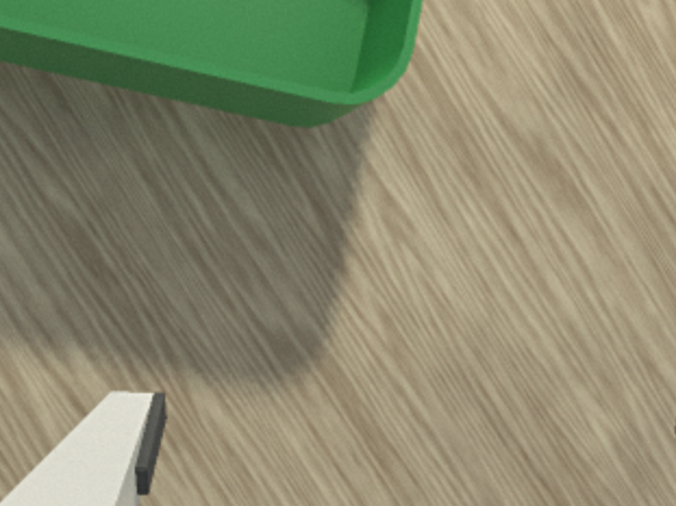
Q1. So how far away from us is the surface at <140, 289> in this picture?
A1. 48.1 centimeters.

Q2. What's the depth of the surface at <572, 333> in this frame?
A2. 52.0 centimeters.

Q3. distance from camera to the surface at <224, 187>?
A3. 48.8 centimeters.

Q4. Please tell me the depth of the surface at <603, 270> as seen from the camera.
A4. 52.3 centimeters.

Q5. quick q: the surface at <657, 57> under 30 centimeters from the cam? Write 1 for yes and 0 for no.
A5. 0

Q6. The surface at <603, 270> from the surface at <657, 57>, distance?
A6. 10.0 centimeters.

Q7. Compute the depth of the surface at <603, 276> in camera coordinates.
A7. 52.3 centimeters.

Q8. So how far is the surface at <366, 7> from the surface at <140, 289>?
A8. 15.2 centimeters.

